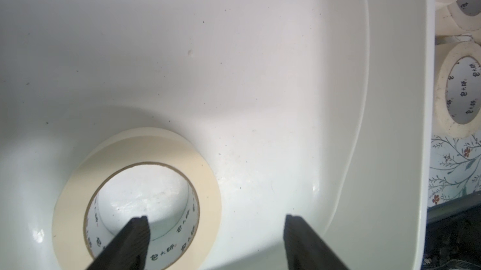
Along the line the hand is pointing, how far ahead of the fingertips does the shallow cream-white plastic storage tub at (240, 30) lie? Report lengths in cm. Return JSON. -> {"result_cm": 15.2}
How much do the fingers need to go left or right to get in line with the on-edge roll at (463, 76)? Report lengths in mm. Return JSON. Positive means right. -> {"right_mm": 336}
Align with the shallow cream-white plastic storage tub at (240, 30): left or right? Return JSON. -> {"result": "right"}
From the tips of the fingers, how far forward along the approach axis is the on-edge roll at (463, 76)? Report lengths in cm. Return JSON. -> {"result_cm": 21.5}
